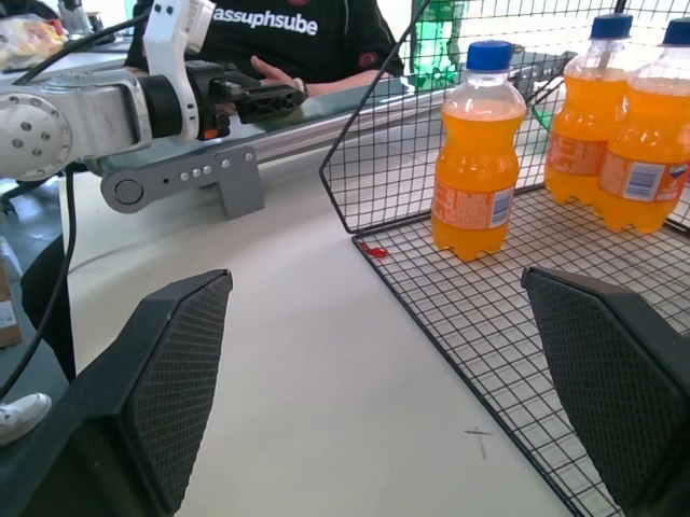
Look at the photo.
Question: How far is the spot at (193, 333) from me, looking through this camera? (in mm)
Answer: 77

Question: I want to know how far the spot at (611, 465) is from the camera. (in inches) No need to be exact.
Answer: 3

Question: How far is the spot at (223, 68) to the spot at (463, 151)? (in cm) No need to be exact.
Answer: 23

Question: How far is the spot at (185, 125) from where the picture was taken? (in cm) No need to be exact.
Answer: 36

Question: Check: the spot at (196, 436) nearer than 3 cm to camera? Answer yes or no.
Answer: No.

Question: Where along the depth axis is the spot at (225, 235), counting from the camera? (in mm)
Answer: 415

